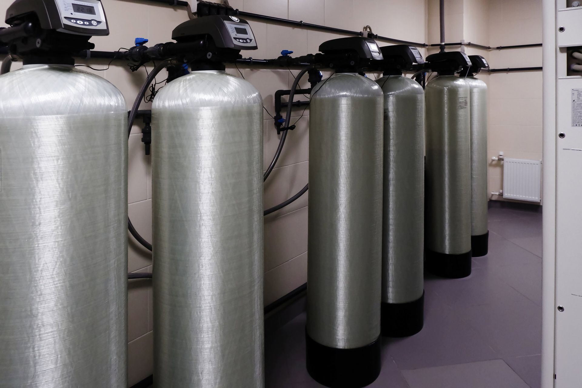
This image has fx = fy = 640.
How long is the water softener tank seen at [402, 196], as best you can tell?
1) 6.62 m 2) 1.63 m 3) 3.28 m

2) 1.63 m

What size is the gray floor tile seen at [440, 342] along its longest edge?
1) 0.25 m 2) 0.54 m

2) 0.54 m

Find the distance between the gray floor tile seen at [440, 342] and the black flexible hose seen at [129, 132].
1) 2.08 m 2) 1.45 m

1) 2.08 m

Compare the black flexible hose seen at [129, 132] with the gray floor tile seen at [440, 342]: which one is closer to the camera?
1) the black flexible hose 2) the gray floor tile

1) the black flexible hose

